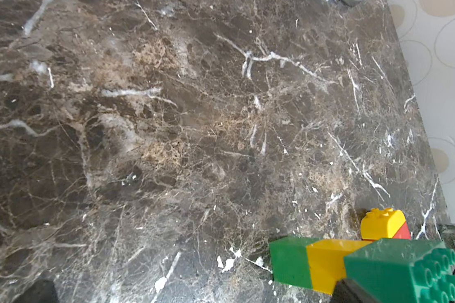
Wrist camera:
* **axial distance tip to the small green brick at [288, 249] (inches):** 4.3
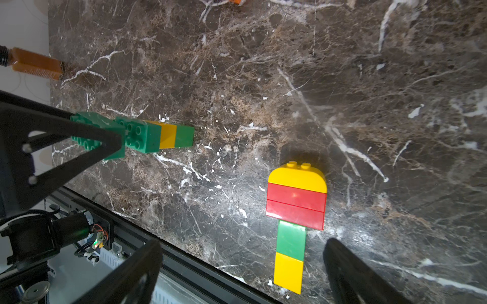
* **axial distance tip to the green brick at [291, 232] (inches):** 2.9
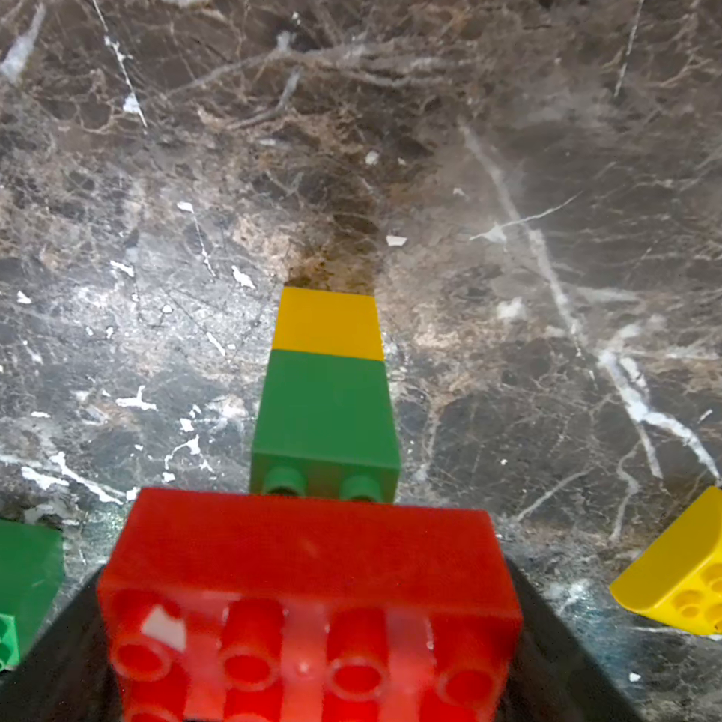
* **axial distance tip to the green brick at [325, 437] (inches):** 0.9
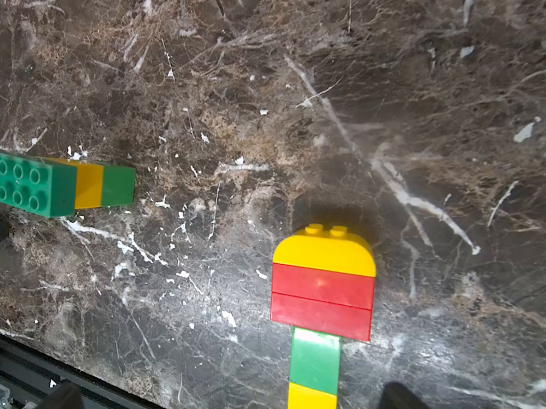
* **axial distance tip to the yellow brick at [310, 405] (inches):** 2.9
